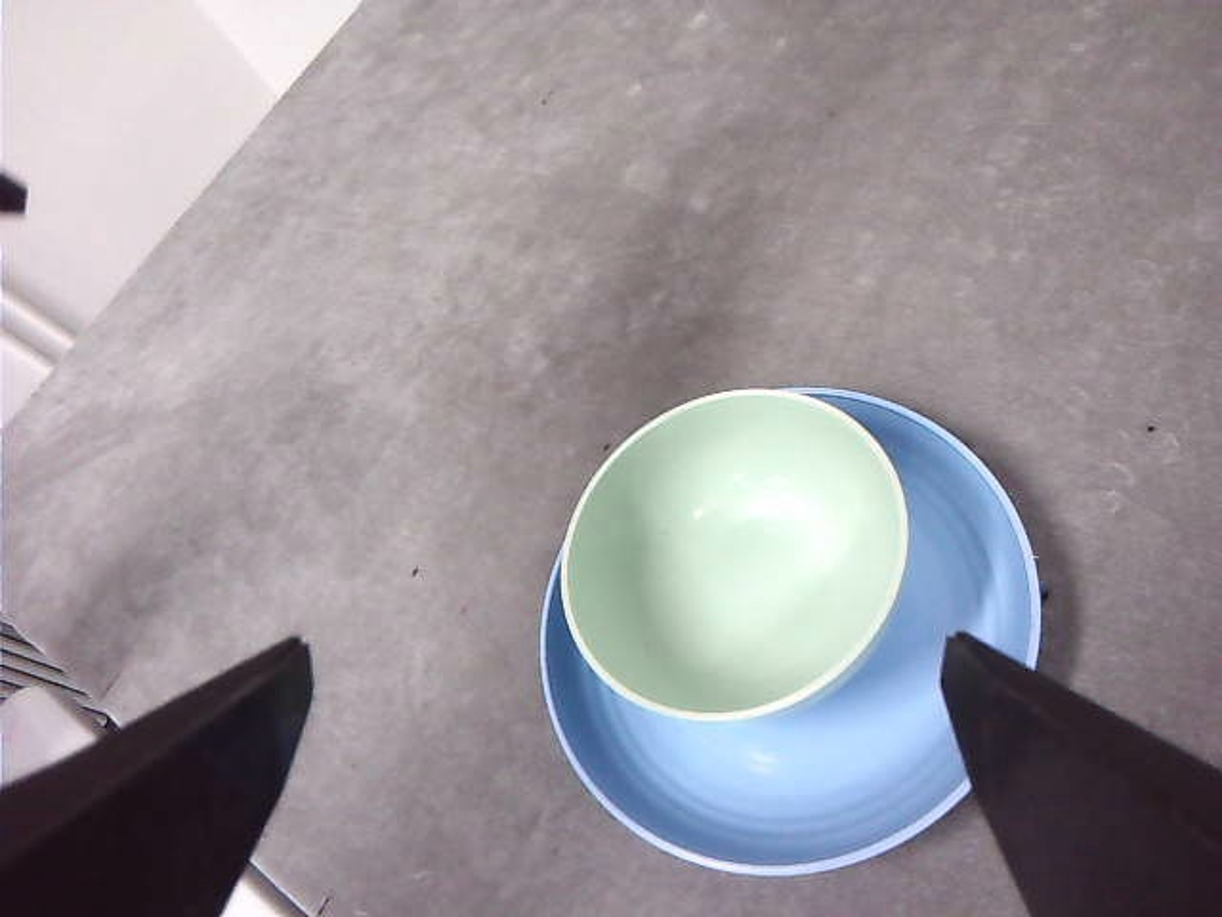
> Give me the width of the bowl at (736,549), please. Measure in centimetres. Tell me briefly.
13.3cm wide.
> Which one is farther, camera-wise: the bowl at (736,549) or the plate at (808,788)? Tell me briefly.
My answer is the bowl.
